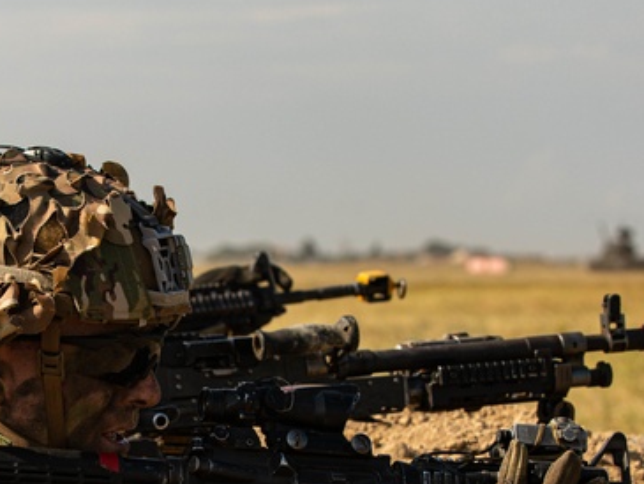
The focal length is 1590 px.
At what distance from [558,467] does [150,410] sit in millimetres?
1113

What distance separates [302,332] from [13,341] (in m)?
2.44

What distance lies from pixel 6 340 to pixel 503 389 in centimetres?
238

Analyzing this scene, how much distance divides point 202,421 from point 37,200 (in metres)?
0.82

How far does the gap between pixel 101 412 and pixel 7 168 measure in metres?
0.70

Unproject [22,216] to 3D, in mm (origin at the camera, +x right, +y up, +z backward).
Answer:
(-770, 67, -4049)

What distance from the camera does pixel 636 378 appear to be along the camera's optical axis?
15500 mm

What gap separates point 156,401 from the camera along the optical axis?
432 cm

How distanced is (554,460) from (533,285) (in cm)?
4441

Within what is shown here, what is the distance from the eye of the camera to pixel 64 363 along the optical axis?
415 centimetres

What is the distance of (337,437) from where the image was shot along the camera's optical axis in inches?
180

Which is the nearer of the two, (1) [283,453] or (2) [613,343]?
(1) [283,453]

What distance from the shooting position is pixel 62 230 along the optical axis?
158 inches

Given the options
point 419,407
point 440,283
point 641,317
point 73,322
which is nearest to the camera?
point 73,322

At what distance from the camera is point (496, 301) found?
33.3 metres

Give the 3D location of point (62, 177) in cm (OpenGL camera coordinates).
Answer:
(-69, 17, -419)

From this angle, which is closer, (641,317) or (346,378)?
(346,378)

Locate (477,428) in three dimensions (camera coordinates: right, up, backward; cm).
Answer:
(71, -85, -733)

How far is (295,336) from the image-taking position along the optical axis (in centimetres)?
641

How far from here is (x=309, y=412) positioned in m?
4.52

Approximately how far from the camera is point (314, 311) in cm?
2857

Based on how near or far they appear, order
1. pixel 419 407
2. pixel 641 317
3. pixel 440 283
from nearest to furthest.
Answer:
1. pixel 419 407
2. pixel 641 317
3. pixel 440 283
